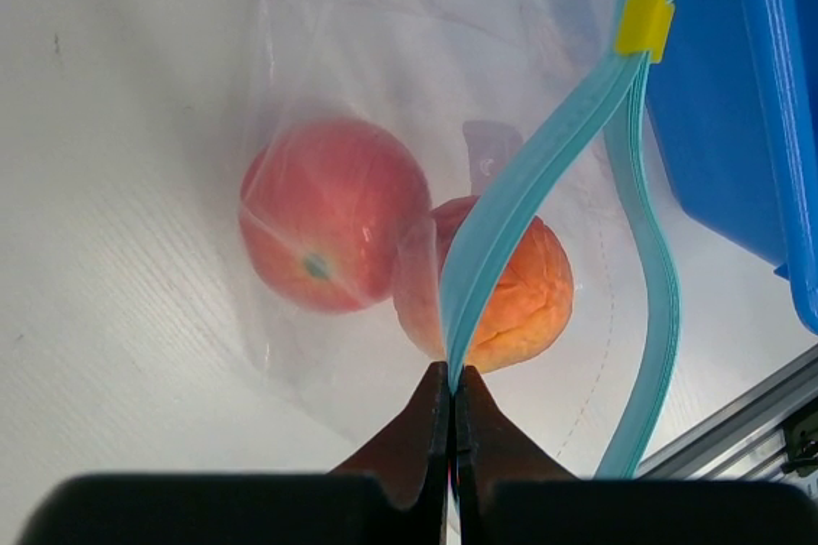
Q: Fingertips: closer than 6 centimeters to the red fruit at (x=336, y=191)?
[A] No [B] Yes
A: [A]
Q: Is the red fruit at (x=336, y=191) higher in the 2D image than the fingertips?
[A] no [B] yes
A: [B]
